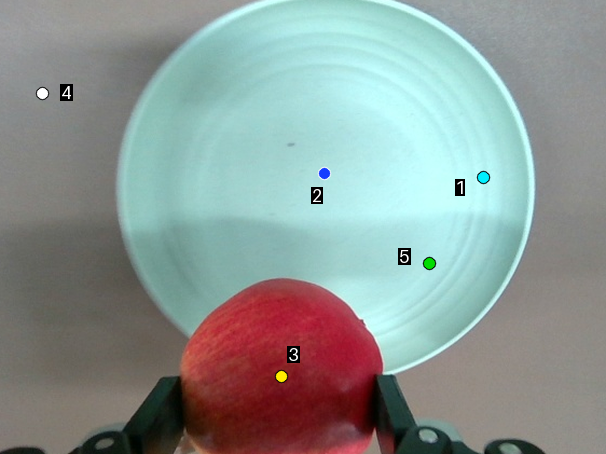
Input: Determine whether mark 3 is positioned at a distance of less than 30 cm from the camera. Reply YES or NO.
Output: YES
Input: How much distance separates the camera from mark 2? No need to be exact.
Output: about 25 cm
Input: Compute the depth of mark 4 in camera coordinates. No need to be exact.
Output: about 24 cm
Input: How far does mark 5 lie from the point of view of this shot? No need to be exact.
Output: about 26 cm
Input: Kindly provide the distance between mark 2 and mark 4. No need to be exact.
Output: about 17 cm
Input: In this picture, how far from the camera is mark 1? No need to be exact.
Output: about 24 cm
